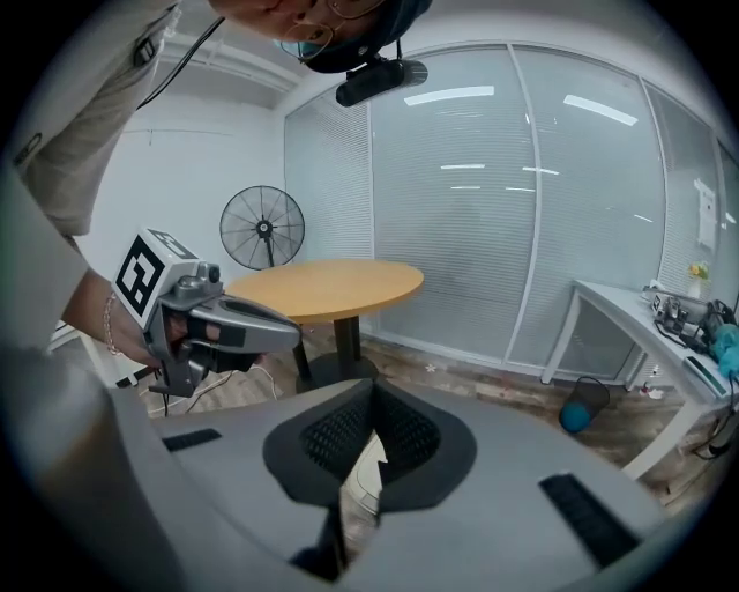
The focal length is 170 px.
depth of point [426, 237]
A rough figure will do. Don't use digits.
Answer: One thousand one hundred twenty-three millimetres.
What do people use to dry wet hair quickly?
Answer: A hair dryer
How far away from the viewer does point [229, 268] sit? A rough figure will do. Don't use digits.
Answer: One thousand three hundred ninety-two millimetres.
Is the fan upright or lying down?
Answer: The fan is standing upright.
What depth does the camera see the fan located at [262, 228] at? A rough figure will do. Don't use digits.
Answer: One thousand three hundred ninety millimetres.
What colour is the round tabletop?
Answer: Yellowish orange
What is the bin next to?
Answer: The white table
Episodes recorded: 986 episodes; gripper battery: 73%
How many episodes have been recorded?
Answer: 986 episodes
